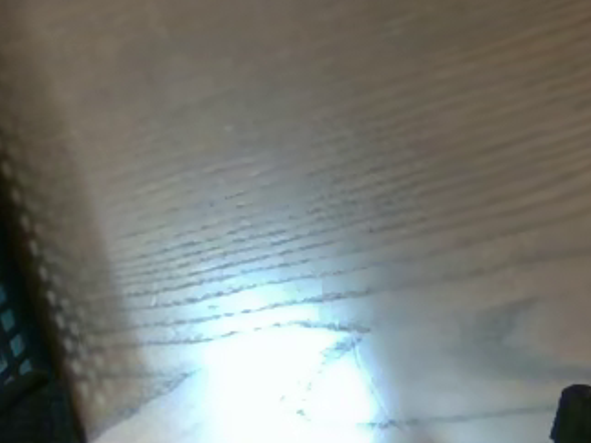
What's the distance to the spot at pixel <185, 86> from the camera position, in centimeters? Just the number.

24.8

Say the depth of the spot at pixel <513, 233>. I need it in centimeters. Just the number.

25.2

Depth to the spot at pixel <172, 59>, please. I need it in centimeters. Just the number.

24.6

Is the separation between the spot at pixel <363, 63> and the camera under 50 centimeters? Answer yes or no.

yes

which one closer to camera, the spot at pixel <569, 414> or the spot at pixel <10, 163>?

spot at pixel <569, 414>

